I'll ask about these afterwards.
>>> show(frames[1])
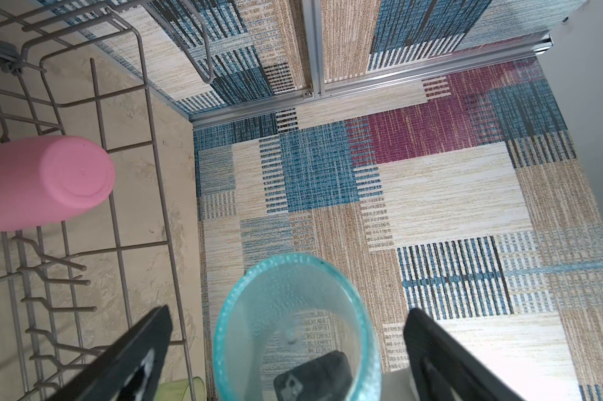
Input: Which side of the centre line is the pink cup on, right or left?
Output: left
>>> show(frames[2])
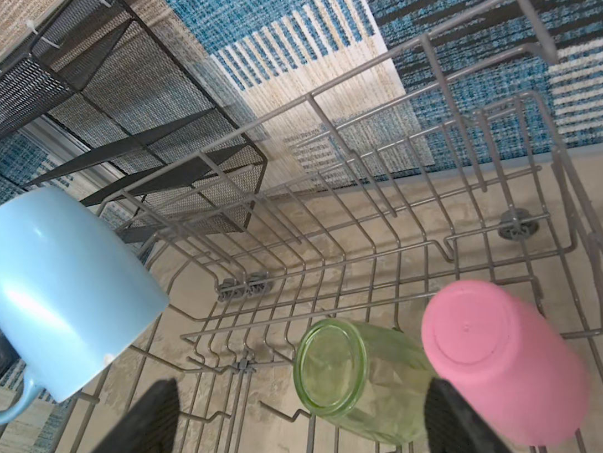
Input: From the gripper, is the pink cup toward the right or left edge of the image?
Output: right
